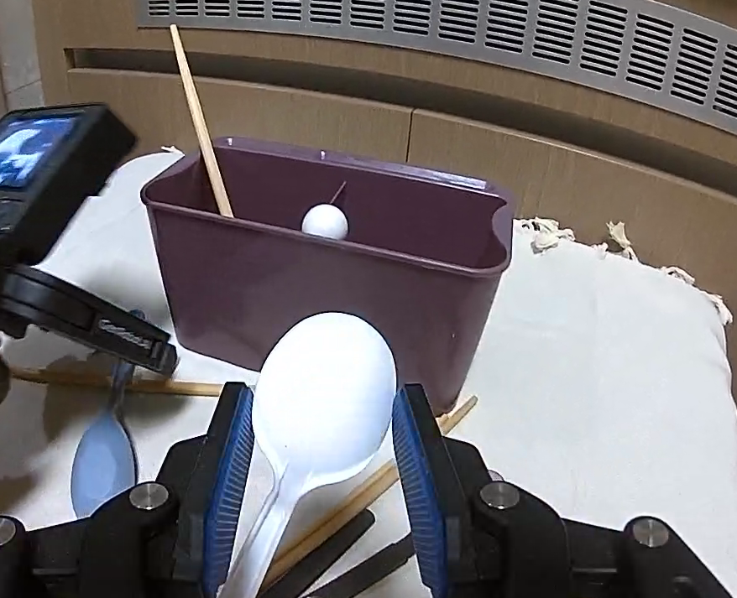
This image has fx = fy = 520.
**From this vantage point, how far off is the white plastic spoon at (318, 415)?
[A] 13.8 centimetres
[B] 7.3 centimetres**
A

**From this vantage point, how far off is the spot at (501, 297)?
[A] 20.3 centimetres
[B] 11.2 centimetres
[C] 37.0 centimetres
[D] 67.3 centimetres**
C

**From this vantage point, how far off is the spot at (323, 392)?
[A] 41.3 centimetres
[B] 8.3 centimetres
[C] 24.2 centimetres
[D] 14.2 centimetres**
D

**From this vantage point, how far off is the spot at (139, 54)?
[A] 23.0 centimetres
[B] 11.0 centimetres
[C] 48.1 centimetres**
C

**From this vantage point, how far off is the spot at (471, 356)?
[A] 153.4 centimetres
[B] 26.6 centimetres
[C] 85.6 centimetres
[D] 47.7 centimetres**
B

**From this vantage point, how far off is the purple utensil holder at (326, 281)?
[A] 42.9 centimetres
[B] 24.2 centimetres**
B

